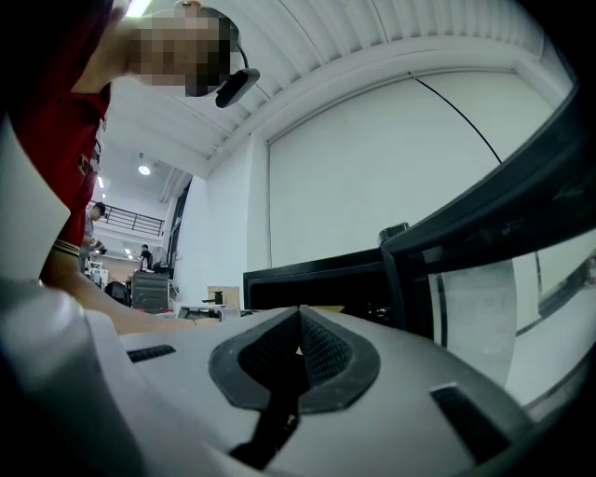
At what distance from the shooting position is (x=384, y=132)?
2.705ft

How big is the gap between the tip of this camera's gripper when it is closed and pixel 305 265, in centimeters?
15.6

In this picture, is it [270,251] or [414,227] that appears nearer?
[414,227]

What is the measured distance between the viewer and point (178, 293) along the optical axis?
1.93 metres

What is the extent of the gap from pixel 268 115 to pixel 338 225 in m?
1.58

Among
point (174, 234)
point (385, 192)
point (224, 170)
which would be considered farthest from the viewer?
point (174, 234)

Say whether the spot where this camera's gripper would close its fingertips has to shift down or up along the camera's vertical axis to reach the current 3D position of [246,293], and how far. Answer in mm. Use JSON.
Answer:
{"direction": "down", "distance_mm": 102}

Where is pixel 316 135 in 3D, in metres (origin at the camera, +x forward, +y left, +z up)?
(1.185, -0.162, 0.985)

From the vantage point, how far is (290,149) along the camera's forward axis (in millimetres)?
1341

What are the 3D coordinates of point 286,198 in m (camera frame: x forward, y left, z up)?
(1.214, 0.116, 0.337)

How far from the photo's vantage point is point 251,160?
1.28m

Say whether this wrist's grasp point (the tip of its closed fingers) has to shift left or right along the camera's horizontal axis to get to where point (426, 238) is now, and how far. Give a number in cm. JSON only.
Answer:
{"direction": "right", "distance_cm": 10.3}

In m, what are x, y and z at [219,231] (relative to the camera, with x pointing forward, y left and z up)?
(1.332, 0.825, 0.057)

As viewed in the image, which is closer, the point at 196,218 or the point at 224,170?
the point at 224,170

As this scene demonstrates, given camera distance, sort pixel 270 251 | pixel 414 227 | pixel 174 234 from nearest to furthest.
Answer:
pixel 414 227 < pixel 270 251 < pixel 174 234

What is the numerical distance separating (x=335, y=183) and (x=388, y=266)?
95.6 centimetres

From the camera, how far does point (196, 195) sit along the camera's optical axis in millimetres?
2272

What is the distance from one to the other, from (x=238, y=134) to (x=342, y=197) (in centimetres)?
165.5

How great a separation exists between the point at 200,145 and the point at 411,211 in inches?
108.57

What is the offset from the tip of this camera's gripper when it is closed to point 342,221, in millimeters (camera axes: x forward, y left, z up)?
(793, -289, 157)

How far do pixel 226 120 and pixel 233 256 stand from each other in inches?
72.36

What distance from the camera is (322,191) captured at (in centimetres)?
102.4

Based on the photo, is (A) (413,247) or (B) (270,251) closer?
(A) (413,247)

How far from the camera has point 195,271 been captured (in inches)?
61.06

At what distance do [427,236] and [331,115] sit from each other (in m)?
1.65

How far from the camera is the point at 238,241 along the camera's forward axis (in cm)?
108.7

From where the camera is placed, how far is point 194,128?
1.42 m
